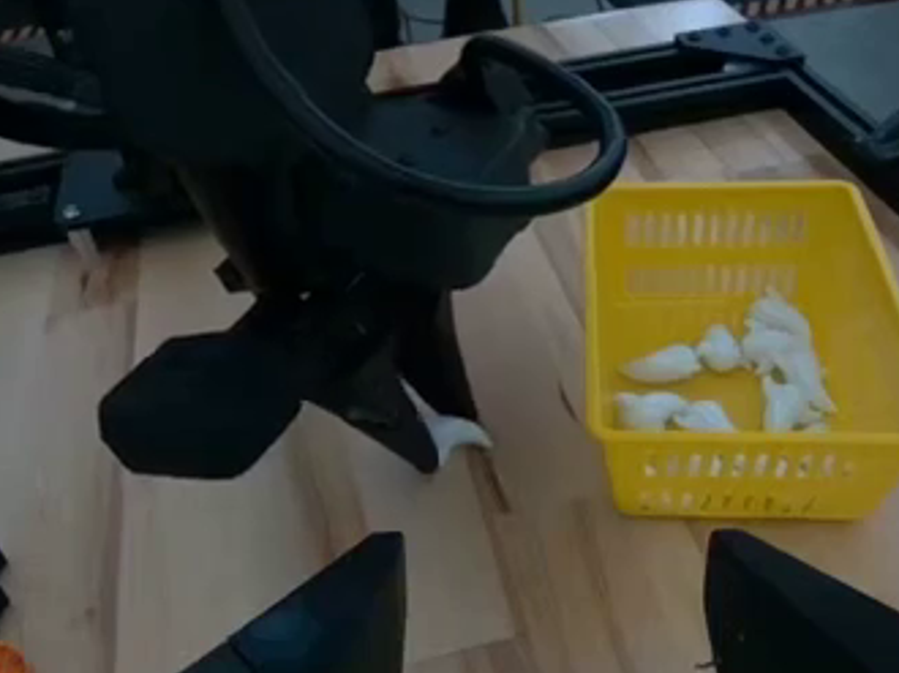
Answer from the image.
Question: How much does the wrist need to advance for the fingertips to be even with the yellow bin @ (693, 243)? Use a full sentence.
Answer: The forward distance from the fingertips along the gripper's pointing direction to the yellow bin is 295 mm.

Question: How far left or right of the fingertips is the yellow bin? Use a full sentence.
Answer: The side-to-side move that centers the gripper on the yellow bin is 87 mm to the right.

